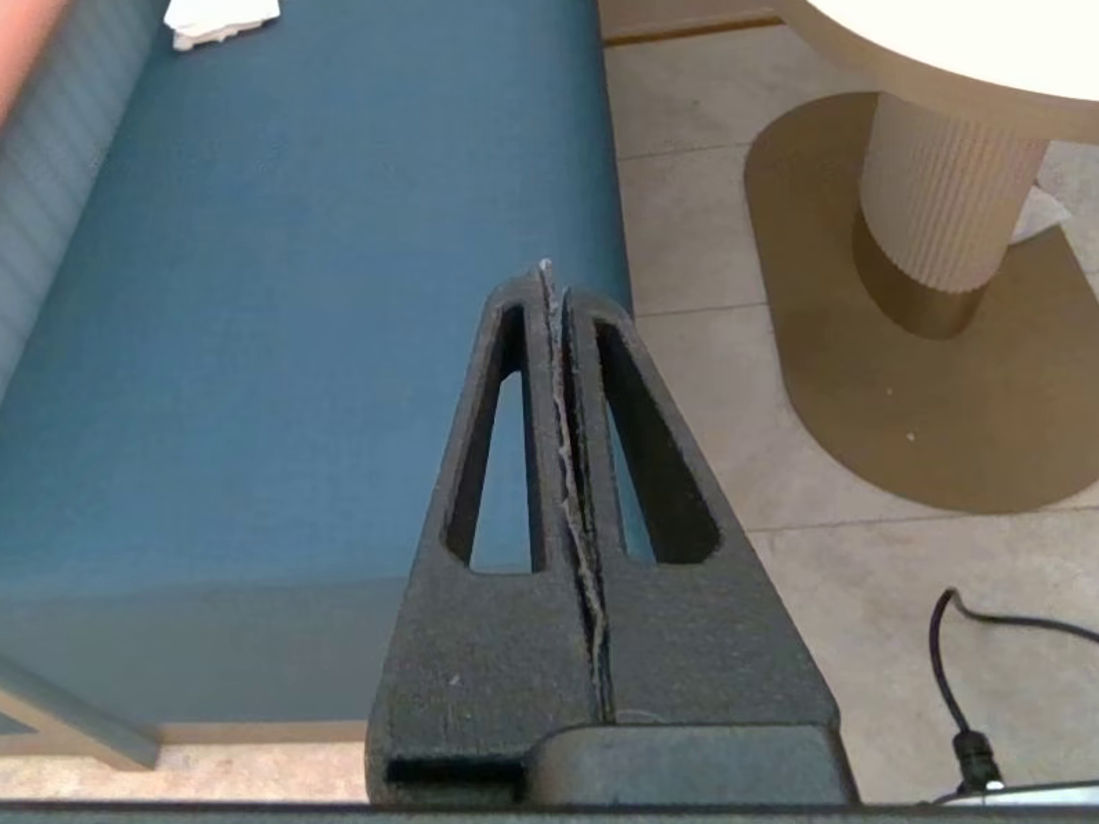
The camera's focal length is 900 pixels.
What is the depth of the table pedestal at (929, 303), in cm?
111.8
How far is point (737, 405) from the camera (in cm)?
105.0
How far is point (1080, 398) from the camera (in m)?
0.975
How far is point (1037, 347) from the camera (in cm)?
102.0
